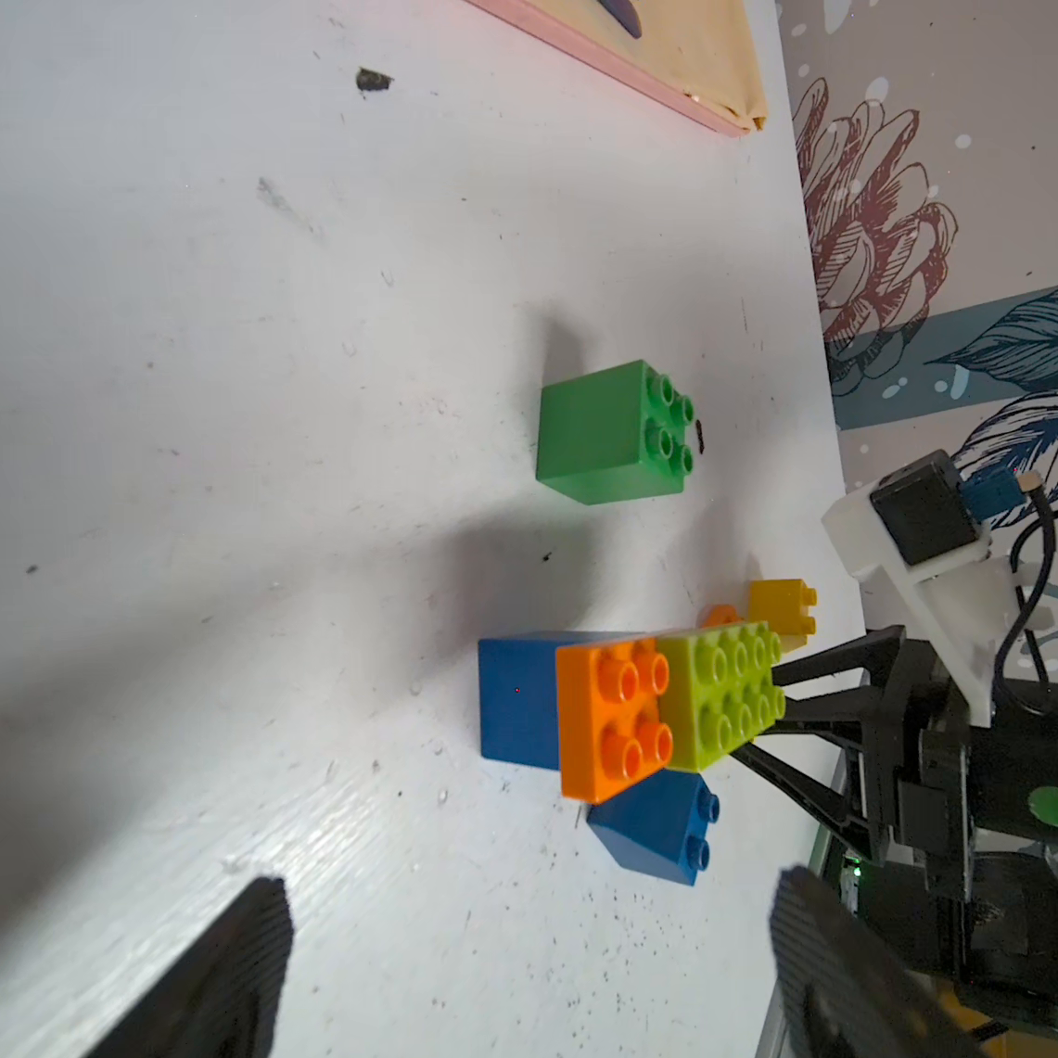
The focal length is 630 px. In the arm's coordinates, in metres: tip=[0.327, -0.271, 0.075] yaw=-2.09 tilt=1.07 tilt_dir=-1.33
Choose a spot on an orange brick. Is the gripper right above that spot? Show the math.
Orange brick: pixel (617, 744)
Spot straight below the gripper: (295, 834)
Error right in the image ≈ 0.045 m
Error up in the image ≈ 0.016 m
Image right, in the arm's axes = (cos(yaw), sin(yaw)) = (cos(-2.09), sin(-2.09)) = (-0.496, -0.868)
Image up, in the arm's axes = (-sin(yaw), cos(yaw)) = (0.868, -0.496)
Move = error right * image right + error up * image up = 0.045 * (-0.496, -0.868) + 0.016 * (0.868, -0.496) = (-0.008, -0.047) m
New position = tip + move = (0.327, -0.271) + (-0.008, -0.047) = (0.319, -0.318) m
Distance to move = sqrt((-0.008)^2 + (-0.047)^2) = 0.048 m
Lined up (within 0.02 m)? 0.048 >= 0.02, so no
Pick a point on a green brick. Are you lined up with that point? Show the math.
Green brick: pixel (617, 419)
Spot straight below the gripper: (295, 834)
Error right in the image ≈ 0.081 m
Error up in the image ≈ 0.102 m
Image right, in the arm's axes = (cos(yaw), sin(yaw)) = (cos(-2.09), sin(-2.09)) = (-0.496, -0.868)
Image up, in the arm's axes = (-sin(yaw), cos(yaw)) = (0.868, -0.496)
Move = error right * image right + error up * image up = 0.081 * (-0.496, -0.868) + 0.102 * (0.868, -0.496) = (0.048, -0.121) m
New position = tip + move = (0.327, -0.271) + (0.048, -0.121) = (0.375, -0.392) m
Distance to move = sqrt(0.048^2 + (-0.121)^2) = 0.130 m
Lined up (within 0.02 m)? 0.130 >= 0.02, so no
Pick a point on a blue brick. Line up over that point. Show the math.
Blue brick: pixel (648, 824)
Spot straight below the gripper: (295, 834)
Error right in the image ≈ 0.122 m
Error up in the image ≈ -0.018 m
Image right, in the arm's axes = (cos(yaw), sin(yaw)) = (cos(-2.09), sin(-2.09)) = (-0.496, -0.868)
Image up, in the arm's axes = (-sin(yaw), cos(yaw)) = (0.868, -0.496)
Move = error right * image right + error up * image up = 0.122 * (-0.496, -0.868) + (-0.018) * (0.868, -0.496) = (-0.076, -0.097) m
New position = tip + move = (0.327, -0.271) + (-0.076, -0.097) = (0.251, -0.368) m
Distance to move = sqrt((-0.076)^2 + (-0.097)^2) = 0.123 m
Lined up to begin with (within 0.02 m)? 0.123 >= 0.02, so no
